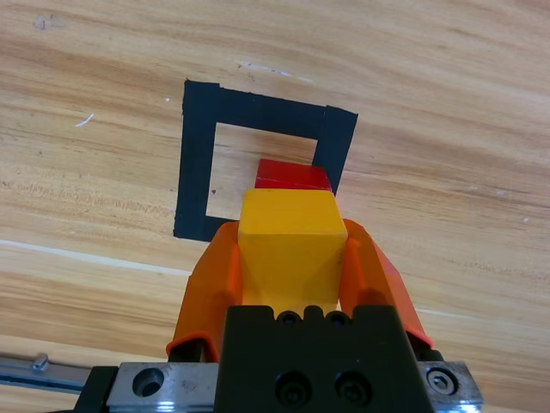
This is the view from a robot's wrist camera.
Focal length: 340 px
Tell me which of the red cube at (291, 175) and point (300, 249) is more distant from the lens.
Looks like the red cube at (291, 175).
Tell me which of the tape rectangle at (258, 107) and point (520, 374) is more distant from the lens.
Looks like point (520, 374).
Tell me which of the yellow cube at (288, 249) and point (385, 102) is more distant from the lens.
Looks like point (385, 102).
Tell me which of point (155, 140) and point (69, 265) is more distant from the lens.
Looks like point (69, 265).
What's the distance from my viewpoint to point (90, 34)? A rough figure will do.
Its depth is about 18 cm.
